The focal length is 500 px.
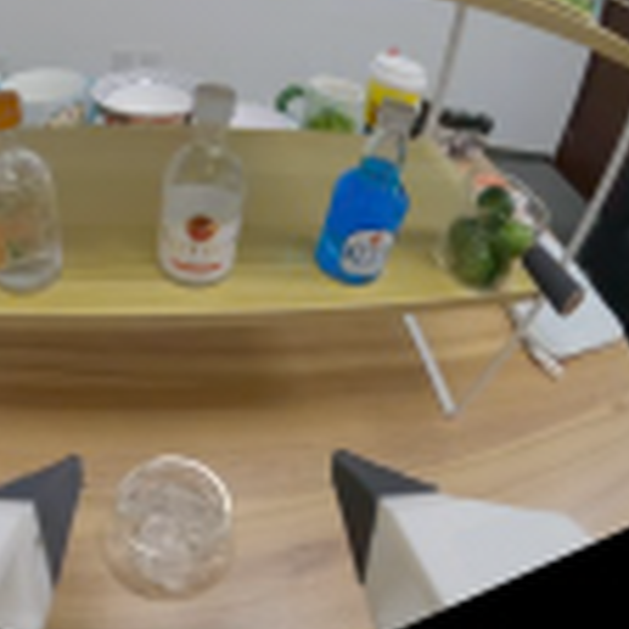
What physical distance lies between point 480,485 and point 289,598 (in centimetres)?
18.5

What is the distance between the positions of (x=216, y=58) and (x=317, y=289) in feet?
6.292

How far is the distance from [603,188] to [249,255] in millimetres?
221

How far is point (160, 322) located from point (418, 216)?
197 millimetres

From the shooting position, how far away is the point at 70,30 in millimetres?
1522

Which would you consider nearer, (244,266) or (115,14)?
(244,266)

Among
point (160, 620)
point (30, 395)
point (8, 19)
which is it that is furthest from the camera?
point (8, 19)

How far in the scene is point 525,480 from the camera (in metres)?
0.398

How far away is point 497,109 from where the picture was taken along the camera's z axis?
97.21 inches

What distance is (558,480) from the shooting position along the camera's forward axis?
404 mm

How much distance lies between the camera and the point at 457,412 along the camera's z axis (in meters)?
0.422

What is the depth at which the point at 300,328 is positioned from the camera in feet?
1.508

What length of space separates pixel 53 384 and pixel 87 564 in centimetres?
15.2

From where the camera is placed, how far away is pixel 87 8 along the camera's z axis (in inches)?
58.19

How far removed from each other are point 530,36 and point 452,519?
2.820 m

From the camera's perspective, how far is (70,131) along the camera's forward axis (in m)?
0.317

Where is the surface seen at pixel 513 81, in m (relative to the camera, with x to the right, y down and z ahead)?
(1.187, -1.204, 2.360)

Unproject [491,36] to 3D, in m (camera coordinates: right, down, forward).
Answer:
(0.994, -1.335, 2.112)

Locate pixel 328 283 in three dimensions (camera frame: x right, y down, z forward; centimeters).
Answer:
(0.8, -1.6, 26.9)

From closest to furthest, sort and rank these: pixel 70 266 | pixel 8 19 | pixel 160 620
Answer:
pixel 70 266 < pixel 160 620 < pixel 8 19

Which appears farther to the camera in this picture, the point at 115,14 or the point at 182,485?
the point at 115,14

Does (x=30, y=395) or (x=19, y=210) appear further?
(x=30, y=395)

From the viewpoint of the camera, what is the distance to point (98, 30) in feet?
5.134
